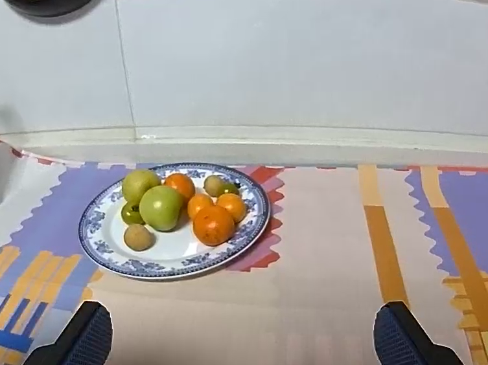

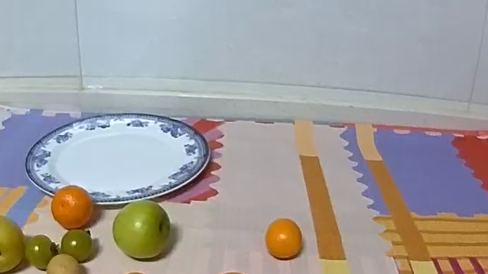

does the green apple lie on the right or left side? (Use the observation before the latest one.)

Left

